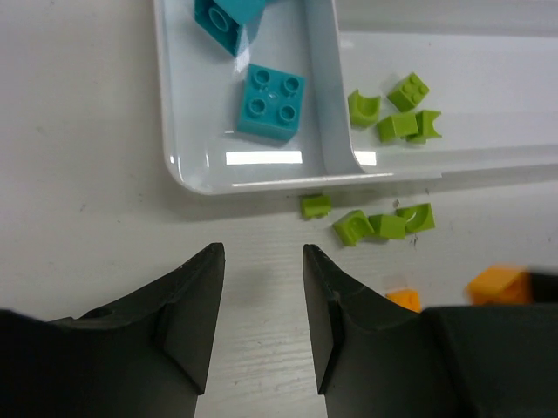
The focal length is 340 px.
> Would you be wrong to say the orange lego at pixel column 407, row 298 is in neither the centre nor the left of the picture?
No
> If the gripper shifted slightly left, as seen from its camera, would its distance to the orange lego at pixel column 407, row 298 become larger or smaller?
Larger
